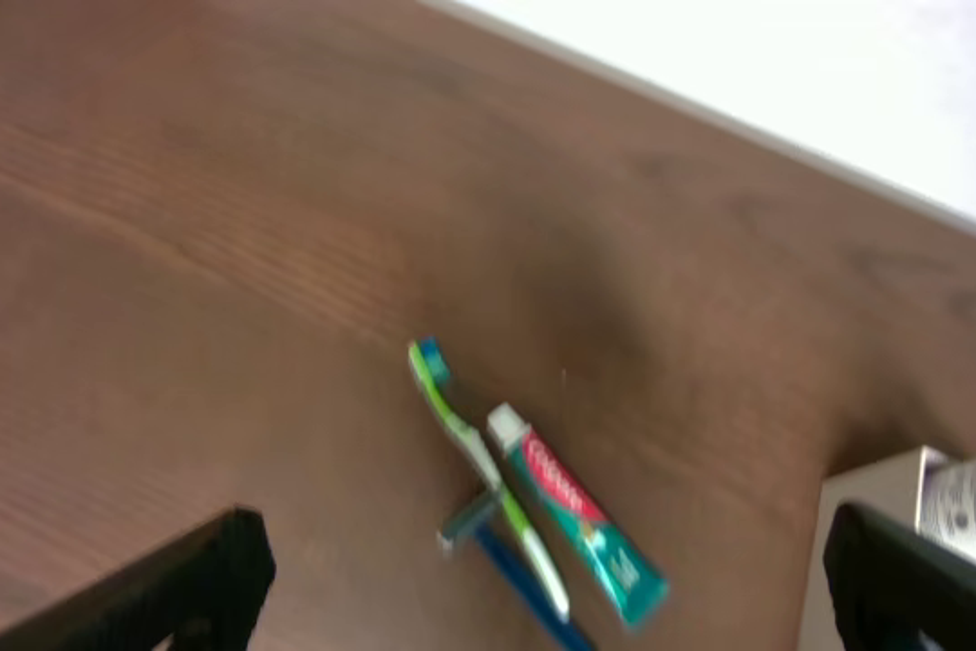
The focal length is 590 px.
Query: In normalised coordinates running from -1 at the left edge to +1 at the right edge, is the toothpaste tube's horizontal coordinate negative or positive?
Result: positive
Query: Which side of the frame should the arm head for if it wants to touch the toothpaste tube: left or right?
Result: right
